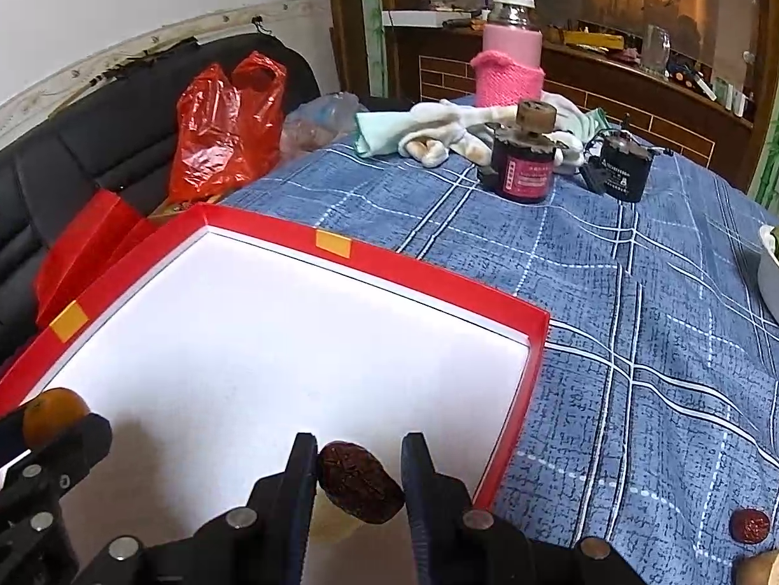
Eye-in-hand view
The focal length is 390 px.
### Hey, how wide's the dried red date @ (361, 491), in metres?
0.019 metres.

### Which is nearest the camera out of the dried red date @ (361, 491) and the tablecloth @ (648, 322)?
The dried red date.

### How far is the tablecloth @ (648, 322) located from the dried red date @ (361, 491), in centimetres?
21.6 centimetres.

